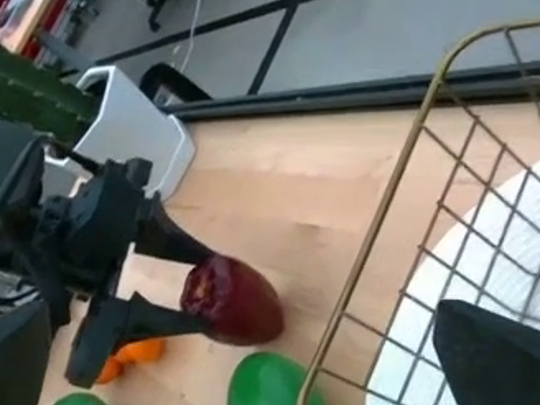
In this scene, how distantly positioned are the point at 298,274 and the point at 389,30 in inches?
62.58

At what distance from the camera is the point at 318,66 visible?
6.658ft

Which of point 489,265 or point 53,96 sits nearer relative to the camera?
point 489,265

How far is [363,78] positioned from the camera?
1.840 meters

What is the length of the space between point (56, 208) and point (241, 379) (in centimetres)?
17.6

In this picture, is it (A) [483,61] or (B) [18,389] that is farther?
(A) [483,61]

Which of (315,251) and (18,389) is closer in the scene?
(18,389)

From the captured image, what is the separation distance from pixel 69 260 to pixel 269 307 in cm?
16.2

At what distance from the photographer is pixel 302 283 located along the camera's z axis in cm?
45.0

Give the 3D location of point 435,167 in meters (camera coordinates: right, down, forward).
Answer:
(0.120, -0.025, 0.419)

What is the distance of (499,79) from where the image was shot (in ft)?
1.311

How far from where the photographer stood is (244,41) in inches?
98.43

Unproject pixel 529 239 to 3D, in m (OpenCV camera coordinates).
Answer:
(0.154, 0.023, 0.347)

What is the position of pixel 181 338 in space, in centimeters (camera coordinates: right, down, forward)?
(-8.9, 13.6, 51.9)

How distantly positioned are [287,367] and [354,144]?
0.215 meters

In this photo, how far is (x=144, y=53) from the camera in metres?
3.291

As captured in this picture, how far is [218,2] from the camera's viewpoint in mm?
2884

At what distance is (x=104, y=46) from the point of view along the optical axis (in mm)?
3832

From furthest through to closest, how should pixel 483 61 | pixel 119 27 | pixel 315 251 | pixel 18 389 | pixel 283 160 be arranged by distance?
pixel 119 27 > pixel 483 61 > pixel 283 160 > pixel 315 251 > pixel 18 389

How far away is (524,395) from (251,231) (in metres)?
0.441

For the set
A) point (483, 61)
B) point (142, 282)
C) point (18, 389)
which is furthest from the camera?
point (483, 61)

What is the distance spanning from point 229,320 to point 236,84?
6.752 ft

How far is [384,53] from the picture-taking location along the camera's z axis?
1.828 meters
